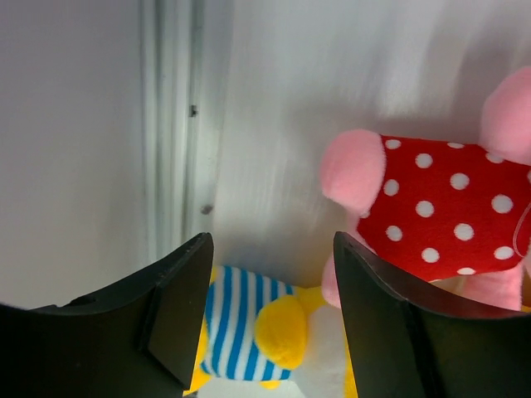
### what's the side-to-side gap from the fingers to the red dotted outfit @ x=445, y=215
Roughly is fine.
right: 8 cm

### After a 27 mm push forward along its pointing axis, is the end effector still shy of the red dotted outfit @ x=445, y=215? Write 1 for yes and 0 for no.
0

